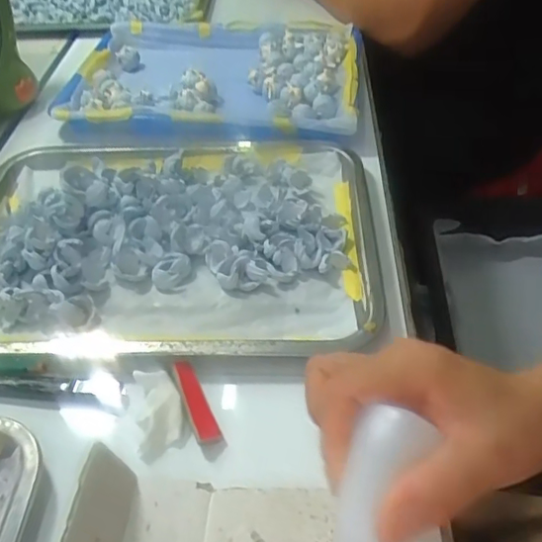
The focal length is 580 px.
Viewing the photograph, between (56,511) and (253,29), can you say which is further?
(253,29)

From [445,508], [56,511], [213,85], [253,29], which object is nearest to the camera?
[445,508]

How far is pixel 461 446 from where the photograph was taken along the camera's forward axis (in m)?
0.229

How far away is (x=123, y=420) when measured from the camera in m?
0.373

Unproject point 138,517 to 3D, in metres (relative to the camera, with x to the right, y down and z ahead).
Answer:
(-0.074, 0.139, 0.323)

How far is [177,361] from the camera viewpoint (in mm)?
389

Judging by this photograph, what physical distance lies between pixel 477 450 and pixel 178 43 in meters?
0.656

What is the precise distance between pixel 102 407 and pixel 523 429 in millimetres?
259

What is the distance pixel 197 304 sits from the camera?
0.441 meters

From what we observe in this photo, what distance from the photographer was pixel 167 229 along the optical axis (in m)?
0.491

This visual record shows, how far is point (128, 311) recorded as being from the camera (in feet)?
1.446

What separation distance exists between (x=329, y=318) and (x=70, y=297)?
19.8cm

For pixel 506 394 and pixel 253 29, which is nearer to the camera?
pixel 506 394

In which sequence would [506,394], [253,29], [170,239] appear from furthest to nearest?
[253,29], [170,239], [506,394]

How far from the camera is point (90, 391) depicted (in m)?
0.389

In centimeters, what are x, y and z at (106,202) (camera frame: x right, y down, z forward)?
(-14.2, -5.9, 49.5)

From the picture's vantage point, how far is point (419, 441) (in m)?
0.228

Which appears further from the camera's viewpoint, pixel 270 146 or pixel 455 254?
pixel 455 254

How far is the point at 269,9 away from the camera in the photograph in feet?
2.848

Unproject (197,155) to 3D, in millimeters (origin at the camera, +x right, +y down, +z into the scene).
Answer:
(-75, -117, 583)

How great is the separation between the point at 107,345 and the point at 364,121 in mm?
354

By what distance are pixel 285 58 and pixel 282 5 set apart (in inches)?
8.20

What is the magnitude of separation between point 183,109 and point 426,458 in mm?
494
